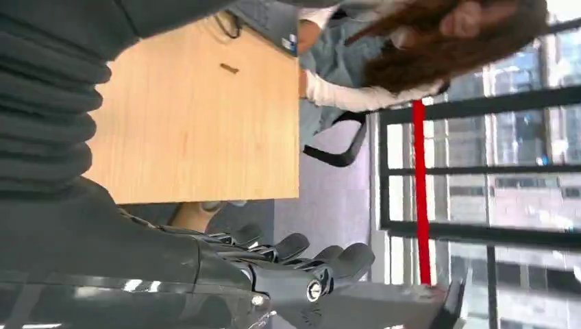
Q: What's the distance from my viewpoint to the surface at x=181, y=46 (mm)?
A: 418
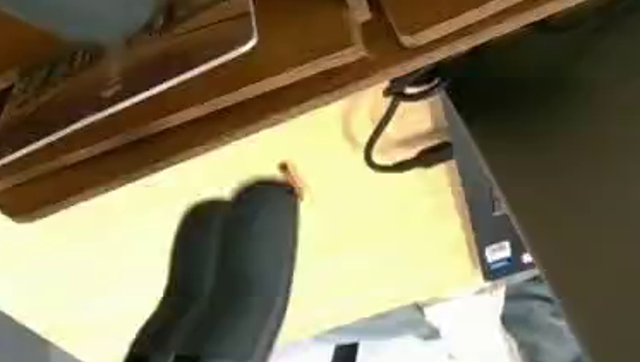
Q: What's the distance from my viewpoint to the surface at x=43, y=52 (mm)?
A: 160
